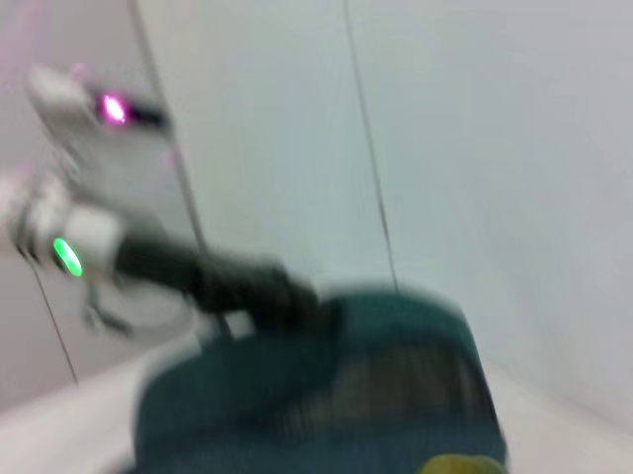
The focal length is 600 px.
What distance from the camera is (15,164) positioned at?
4.218ft

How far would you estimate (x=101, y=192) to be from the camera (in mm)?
1381

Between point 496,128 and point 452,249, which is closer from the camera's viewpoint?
point 496,128

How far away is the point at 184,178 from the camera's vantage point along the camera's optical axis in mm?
1436

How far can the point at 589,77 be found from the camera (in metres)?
0.42

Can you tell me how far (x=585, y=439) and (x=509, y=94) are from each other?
290mm

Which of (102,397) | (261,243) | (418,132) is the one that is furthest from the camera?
(261,243)

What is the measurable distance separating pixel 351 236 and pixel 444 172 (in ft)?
0.77

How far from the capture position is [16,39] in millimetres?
1202

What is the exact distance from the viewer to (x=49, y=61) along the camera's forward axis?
4.070 ft

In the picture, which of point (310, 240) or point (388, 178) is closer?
point (388, 178)

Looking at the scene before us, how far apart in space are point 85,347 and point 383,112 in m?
1.17

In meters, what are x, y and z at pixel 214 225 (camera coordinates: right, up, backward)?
(-0.249, 0.030, -1.366)

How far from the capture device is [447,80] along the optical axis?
534mm

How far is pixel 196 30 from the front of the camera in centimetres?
99.0

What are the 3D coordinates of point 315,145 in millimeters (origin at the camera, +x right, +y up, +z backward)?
(-11, 123, -785)

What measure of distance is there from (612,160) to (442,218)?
208mm

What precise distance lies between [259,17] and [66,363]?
42.75 inches

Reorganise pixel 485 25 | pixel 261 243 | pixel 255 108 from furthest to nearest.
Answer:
pixel 261 243
pixel 255 108
pixel 485 25

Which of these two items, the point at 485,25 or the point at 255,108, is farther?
the point at 255,108

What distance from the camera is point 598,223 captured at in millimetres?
454

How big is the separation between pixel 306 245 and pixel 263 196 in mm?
137

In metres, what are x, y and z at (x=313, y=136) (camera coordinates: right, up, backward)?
(-0.013, 0.133, -0.780)
